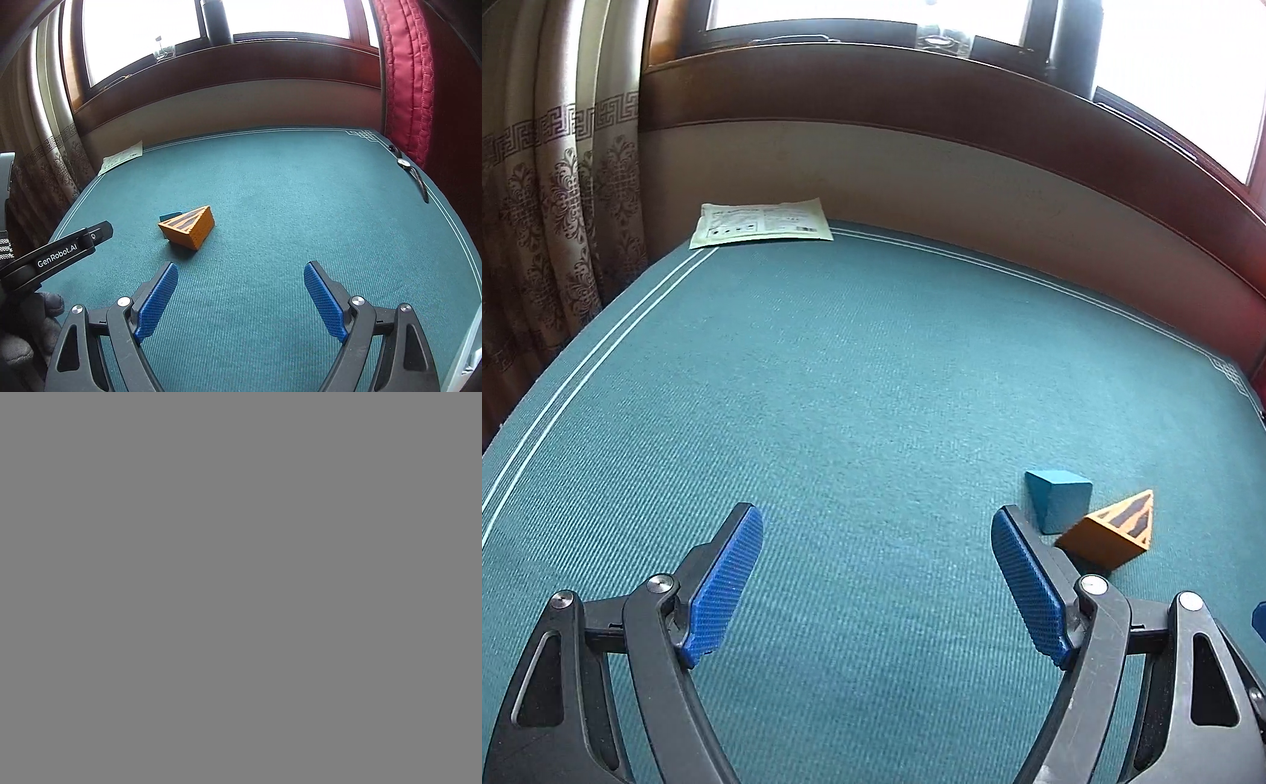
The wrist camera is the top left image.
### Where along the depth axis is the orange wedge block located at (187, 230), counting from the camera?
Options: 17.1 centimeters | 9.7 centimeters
17.1 centimeters

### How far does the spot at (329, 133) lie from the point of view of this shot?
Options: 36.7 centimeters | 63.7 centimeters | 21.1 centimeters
36.7 centimeters

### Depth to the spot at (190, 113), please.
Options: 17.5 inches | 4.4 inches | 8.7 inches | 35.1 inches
17.5 inches

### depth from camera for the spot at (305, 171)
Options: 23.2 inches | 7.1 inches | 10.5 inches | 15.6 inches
10.5 inches

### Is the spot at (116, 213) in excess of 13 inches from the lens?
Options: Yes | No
No

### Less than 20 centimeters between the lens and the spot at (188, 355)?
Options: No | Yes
Yes

